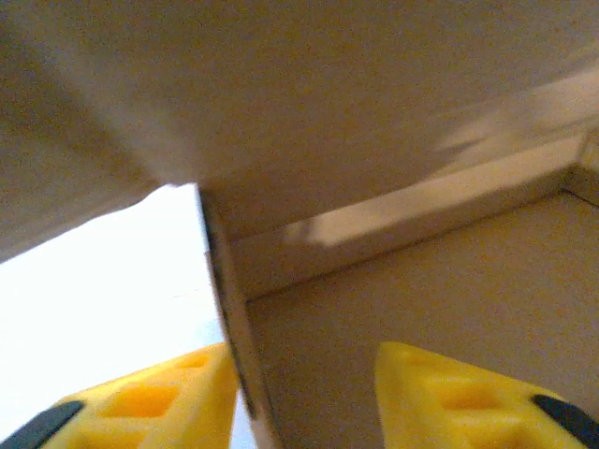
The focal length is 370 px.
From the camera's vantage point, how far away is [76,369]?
0.701 feet

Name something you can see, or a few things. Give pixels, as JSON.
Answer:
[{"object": "lid panel", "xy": [309, 103]}, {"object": "upright end wall", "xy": [229, 318]}]

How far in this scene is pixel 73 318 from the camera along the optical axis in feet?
0.801

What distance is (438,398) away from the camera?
7.0 cm

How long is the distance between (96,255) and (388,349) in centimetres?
27.9

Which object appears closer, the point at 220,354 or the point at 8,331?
the point at 220,354

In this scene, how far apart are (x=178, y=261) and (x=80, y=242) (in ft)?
0.326

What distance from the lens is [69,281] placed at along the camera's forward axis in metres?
0.274

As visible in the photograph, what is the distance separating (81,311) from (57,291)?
0.036 m

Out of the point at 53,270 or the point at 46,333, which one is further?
the point at 53,270

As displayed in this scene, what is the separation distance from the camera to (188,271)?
26.8cm

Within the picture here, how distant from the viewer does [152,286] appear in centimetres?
26.0

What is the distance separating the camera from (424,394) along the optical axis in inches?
2.56

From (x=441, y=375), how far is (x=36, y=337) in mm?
261

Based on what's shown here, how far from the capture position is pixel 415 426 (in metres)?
0.063

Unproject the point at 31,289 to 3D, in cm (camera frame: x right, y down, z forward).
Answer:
(-20.0, 4.9, 27.1)

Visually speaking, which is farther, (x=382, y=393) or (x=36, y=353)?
(x=36, y=353)

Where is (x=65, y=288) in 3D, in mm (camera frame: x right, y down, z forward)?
(-172, 47, 268)
